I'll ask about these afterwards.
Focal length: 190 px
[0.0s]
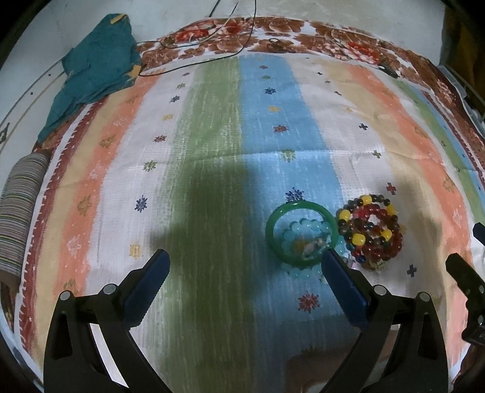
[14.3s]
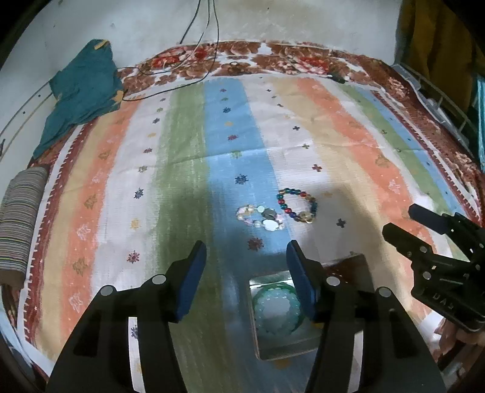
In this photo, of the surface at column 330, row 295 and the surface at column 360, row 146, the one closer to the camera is the surface at column 330, row 295.
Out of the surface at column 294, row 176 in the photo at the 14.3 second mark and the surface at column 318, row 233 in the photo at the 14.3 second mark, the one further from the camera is the surface at column 294, row 176 in the photo at the 14.3 second mark.
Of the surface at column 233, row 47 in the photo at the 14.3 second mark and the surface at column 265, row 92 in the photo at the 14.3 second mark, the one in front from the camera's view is the surface at column 265, row 92 in the photo at the 14.3 second mark.
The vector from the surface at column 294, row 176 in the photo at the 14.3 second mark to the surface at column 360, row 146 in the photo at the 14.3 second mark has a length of 0.21 meters.
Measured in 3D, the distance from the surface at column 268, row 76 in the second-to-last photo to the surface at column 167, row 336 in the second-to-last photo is 0.47 meters.
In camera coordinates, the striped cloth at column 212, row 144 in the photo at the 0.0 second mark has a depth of 0.25 meters.
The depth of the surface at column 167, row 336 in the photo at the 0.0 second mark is 0.14 meters.
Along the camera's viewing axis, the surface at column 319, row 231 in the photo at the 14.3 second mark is 0.27 meters out.
